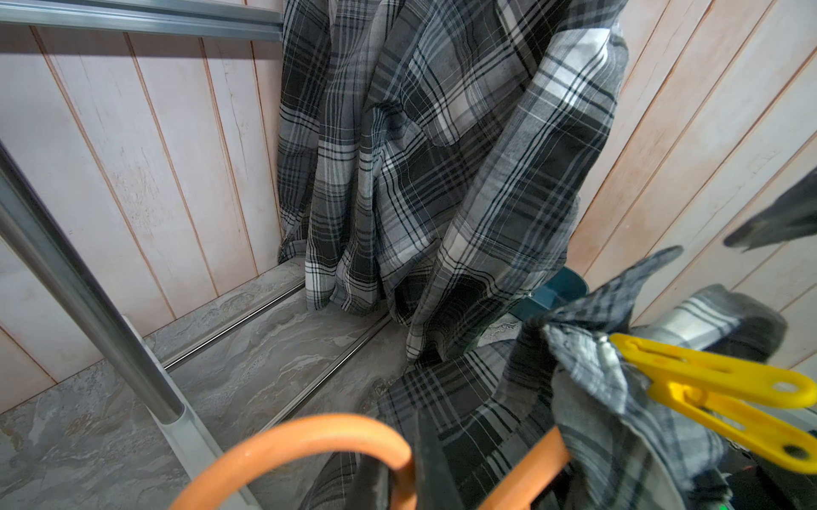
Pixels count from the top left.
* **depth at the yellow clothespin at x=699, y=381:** 9.1 centimetres
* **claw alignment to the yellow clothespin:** 9.5 centimetres right and 1.5 centimetres up
